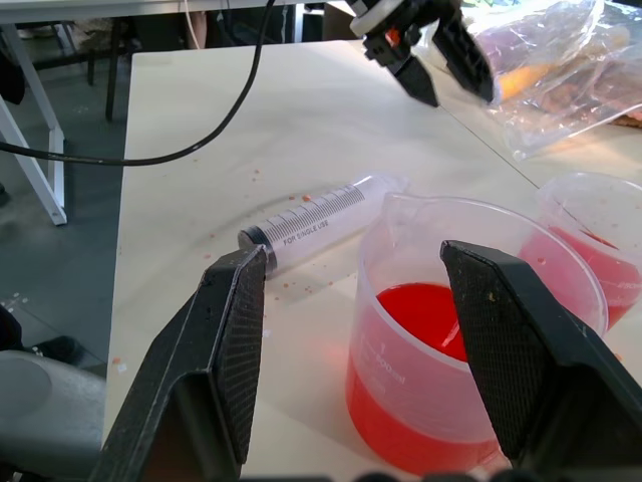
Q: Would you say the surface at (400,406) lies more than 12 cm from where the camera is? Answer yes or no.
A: yes
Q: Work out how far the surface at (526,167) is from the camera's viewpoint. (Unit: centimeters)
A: 40.5 cm
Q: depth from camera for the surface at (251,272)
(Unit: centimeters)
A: 8.4 cm
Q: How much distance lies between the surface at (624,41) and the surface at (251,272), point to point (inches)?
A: 23.2 in
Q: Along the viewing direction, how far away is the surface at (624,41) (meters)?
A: 0.465 m
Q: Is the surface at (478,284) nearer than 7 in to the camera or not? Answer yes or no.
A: yes
